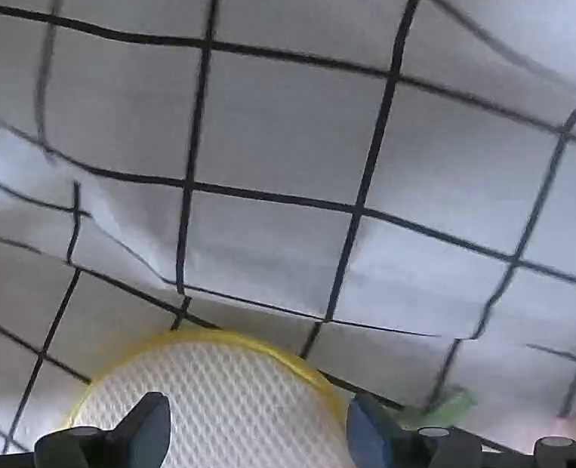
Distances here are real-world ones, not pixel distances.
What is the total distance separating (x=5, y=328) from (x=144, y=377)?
0.086 m

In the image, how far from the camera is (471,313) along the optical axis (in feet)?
0.589

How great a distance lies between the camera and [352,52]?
5.53 inches

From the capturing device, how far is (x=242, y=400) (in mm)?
173

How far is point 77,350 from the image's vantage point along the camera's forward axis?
0.209m

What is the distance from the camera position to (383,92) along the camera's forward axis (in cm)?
14.7

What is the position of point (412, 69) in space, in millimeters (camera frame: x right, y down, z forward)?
(32, -42, 139)

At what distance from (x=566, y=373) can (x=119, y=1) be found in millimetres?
184

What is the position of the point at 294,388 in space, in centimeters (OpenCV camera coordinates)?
(0.2, 4.9, 17.5)

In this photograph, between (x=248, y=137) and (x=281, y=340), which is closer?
(x=248, y=137)

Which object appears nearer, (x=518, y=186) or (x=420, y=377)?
(x=518, y=186)

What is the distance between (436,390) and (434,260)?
0.156 feet

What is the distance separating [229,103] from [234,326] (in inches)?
3.20

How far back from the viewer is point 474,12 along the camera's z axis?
4.09 inches

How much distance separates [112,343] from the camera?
0.678 ft

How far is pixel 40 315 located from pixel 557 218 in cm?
19.5

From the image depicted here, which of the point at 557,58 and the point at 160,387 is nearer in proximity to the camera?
the point at 557,58

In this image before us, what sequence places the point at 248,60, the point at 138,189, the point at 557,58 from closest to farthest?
the point at 557,58 → the point at 248,60 → the point at 138,189

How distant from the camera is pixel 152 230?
0.180 metres

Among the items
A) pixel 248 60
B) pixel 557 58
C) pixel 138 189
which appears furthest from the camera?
pixel 138 189

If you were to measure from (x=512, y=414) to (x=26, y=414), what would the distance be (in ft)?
0.616

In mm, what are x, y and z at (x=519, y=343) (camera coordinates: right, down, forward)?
(80, 36, 182)

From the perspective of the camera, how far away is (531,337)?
0.180 m
